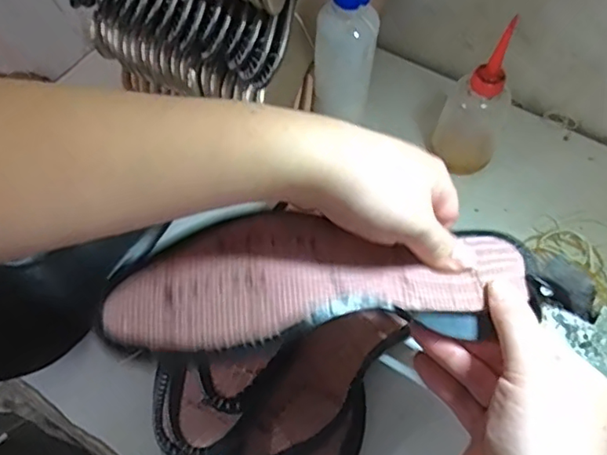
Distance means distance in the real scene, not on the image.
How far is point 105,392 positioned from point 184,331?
23.9 centimetres

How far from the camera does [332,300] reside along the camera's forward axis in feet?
0.971

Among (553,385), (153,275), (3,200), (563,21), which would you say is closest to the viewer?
(3,200)

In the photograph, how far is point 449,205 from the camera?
1.084ft

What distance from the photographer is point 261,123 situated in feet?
0.829

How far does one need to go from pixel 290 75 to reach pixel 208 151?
331mm

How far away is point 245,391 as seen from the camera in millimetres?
400

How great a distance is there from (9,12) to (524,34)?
988 millimetres

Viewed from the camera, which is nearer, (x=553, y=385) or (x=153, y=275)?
(x=553, y=385)

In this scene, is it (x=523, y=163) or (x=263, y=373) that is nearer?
(x=263, y=373)

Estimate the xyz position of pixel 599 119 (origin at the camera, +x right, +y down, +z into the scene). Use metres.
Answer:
(0.309, -0.113, 0.597)

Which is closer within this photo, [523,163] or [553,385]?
[553,385]

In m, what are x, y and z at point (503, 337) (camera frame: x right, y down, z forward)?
(0.101, 0.055, 0.288)

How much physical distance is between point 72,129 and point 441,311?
207 millimetres

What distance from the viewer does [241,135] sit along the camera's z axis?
24.7 centimetres

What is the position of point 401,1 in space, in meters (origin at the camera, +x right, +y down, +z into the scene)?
(0.105, -0.243, 0.613)

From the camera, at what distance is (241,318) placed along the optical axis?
286 mm

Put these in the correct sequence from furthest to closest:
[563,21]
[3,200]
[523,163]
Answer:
[523,163], [563,21], [3,200]

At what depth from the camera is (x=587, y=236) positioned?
55.6 centimetres

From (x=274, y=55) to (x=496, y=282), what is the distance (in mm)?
237

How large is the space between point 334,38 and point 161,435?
360 millimetres

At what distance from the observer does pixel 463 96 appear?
20.85 inches

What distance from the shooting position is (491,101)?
52.2cm
